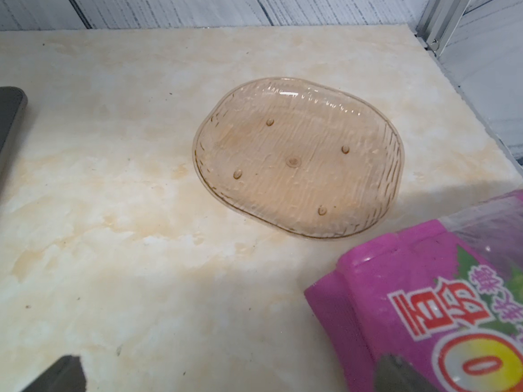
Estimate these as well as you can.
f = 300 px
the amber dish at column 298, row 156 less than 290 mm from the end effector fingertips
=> Yes.
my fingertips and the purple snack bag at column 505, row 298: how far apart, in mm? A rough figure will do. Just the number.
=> 110
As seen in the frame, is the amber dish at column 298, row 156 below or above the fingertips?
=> Above.
